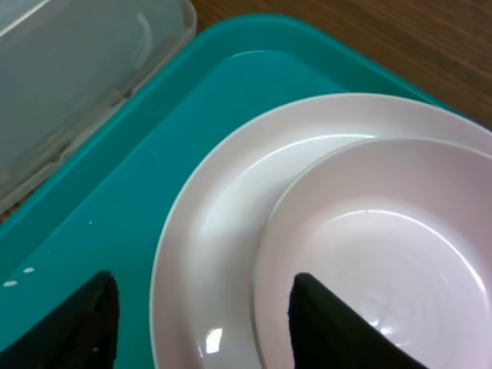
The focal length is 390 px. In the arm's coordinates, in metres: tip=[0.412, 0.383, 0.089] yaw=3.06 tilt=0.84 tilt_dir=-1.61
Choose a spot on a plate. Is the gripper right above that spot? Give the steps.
Plate: at (231, 192)
Where the gripper would land: (211, 305)
Offset right in the image ≈ 0.009 m
Offset up in the image ≈ 0.050 m
Image right, in the arm's axes = (cos(yaw), sin(yaw)) = (cos(3.06), sin(3.06)) = (-0.997, 0.082)
Image up, in the arm's axes = (-sin(yaw), cos(yaw)) = (-0.082, -0.997)
Move = offset right · image right + offset up · image up = 0.009 · (-0.997, 0.082) + 0.050 · (-0.082, -0.997) = (-0.013, -0.049) m
New position = tip + move = (0.412, 0.383) + (-0.013, -0.049) = (0.399, 0.334) m
Distance to move = √((-0.013)² + (-0.049)²) = 0.051 m
Lined up (within 0.02 m)? 0.051 ≥ 0.02, so no
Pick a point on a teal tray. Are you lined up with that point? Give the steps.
Teal tray: at (260, 62)
Where the gripper would land: (211, 305)
Offset right in the image ≈ 0.028 m
Offset up in the image ≈ 0.133 m
Image right, in the arm's axes = (cos(yaw), sin(yaw)) = (cos(3.06), sin(3.06)) = (-0.997, 0.082)
Image up, in the arm's axes = (-sin(yaw), cos(yaw)) = (-0.082, -0.997)
Move = offset right · image right + offset up · image up = 0.028 · (-0.997, 0.082) + 0.133 · (-0.082, -0.997) = (-0.039, -0.130) m
New position = tip + move = (0.412, 0.383) + (-0.039, -0.130) = (0.373, 0.253) m
Distance to move = √((-0.039)² + (-0.130)²) = 0.136 m
Lined up (within 0.02 m)? 0.136 ≥ 0.02, so no
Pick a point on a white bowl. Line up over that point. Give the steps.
White bowl: at (449, 248)
Where the gripper would land: (211, 305)
Offset right in the image ≈ 0.105 m
Offset up in the image ≈ 0.023 m
Image right, in the arm's axes = (cos(yaw), sin(yaw)) = (cos(3.06), sin(3.06)) = (-0.997, 0.082)
Image up, in the arm's axes = (-sin(yaw), cos(yaw)) = (-0.082, -0.997)
Move = offset right · image right + offset up · image up = 0.105 · (-0.997, 0.082) + 0.023 · (-0.082, -0.997) = (-0.107, -0.014) m
New position = tip + move = (0.412, 0.383) + (-0.107, -0.014) = (0.305, 0.369) m
Distance to move = √((-0.107)² + (-0.014)²) = 0.108 m
Lined up already (within 0.02 m)? 0.108 ≥ 0.02, so no
